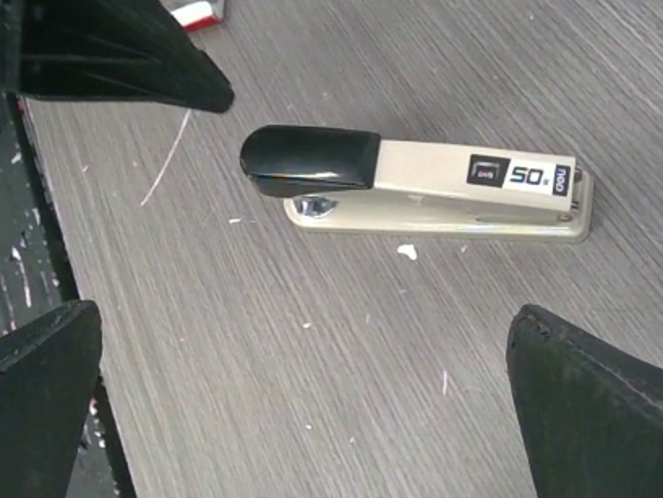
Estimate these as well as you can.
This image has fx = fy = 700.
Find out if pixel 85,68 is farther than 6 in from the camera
Yes
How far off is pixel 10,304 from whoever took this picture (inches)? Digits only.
17.9
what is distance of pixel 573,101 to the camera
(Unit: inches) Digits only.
12.8
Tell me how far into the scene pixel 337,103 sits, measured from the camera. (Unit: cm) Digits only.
38.3
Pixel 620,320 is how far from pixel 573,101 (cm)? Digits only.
10.3
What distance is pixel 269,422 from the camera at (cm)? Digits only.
34.8
